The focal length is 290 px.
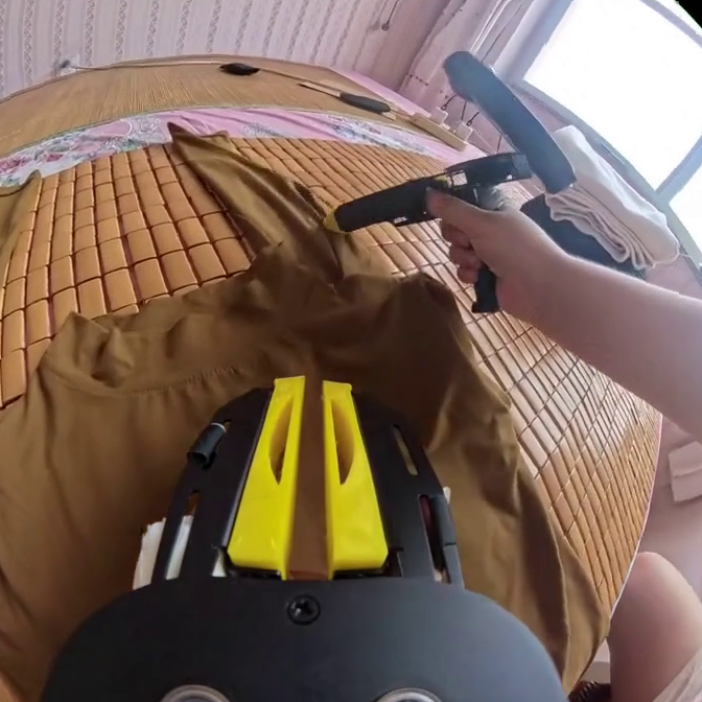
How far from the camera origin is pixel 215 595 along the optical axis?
0.040 meters

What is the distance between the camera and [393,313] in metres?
0.258

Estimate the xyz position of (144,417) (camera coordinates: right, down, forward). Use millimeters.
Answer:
(-130, 40, 154)

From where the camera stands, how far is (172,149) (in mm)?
324

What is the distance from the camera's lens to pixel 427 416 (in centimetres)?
23.2

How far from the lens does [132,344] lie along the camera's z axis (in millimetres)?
173

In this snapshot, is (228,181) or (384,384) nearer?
(384,384)

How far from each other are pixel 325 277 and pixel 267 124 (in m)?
0.429

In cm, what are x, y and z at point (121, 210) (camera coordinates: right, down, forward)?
(-24.0, -16.0, 23.7)

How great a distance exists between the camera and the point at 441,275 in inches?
14.26

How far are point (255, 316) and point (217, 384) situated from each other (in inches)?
2.53

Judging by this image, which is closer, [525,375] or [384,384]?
[384,384]

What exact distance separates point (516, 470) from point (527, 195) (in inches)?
40.89

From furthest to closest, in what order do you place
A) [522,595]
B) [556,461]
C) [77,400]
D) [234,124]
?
[234,124] → [556,461] → [522,595] → [77,400]

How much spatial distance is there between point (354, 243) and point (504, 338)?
0.215m

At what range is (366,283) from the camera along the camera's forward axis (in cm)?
28.2

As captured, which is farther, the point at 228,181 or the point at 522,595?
the point at 228,181

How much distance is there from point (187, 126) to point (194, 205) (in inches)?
10.70

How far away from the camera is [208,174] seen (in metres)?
0.305

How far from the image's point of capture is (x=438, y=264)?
1.223 ft

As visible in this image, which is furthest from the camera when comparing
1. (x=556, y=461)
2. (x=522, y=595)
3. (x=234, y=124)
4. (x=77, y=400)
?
(x=234, y=124)

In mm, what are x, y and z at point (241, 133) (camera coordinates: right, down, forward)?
(-174, -382, 410)

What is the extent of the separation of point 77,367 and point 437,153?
0.919 meters
